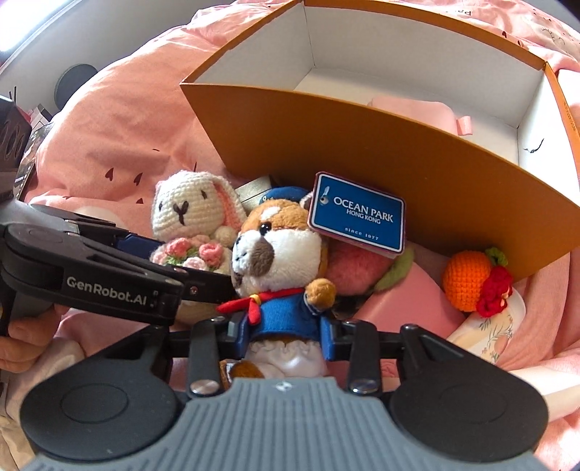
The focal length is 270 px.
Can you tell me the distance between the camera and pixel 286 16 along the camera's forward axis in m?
0.225

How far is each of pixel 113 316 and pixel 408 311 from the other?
0.554ft

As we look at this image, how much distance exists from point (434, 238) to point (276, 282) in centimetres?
12.7

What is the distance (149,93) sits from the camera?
0.255 metres

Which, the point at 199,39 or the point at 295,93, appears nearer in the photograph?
the point at 295,93

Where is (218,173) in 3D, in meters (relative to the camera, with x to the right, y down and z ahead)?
(-0.068, -0.072, 0.262)

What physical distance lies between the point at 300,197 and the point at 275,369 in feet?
0.340

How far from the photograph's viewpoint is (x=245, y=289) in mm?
144

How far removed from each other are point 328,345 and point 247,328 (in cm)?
3.6

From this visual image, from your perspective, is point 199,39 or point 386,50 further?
point 199,39

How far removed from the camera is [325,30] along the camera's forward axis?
10.14 inches

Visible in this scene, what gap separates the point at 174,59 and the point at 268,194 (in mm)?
264

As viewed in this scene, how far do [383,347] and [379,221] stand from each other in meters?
0.084

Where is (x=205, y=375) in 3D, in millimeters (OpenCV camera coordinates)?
(-20, 33, 60)

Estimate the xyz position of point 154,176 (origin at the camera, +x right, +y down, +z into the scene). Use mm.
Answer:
(-148, -76, 275)

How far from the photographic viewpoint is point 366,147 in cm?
14.1

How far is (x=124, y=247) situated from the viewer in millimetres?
173

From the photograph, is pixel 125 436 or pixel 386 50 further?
pixel 386 50

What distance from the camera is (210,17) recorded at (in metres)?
0.342

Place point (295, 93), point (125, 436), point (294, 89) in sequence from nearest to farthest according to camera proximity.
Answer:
1. point (125, 436)
2. point (295, 93)
3. point (294, 89)

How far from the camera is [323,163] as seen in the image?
6.90 inches

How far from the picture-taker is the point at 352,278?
0.161 m

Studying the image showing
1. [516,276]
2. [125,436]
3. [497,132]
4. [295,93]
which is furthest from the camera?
[497,132]
